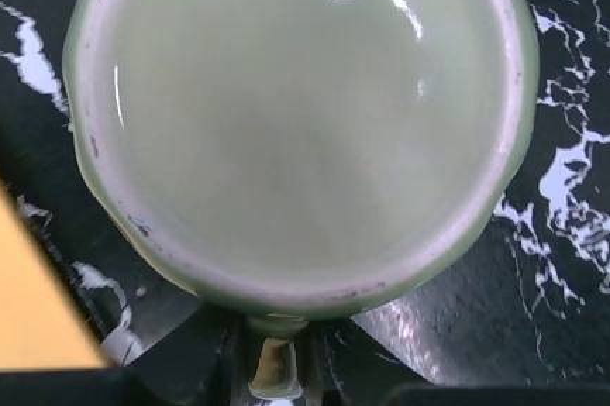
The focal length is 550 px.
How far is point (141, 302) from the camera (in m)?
0.201
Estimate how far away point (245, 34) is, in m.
0.090
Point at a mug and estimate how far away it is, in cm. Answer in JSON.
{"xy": [302, 82], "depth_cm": 9.1}
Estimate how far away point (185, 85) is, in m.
0.091
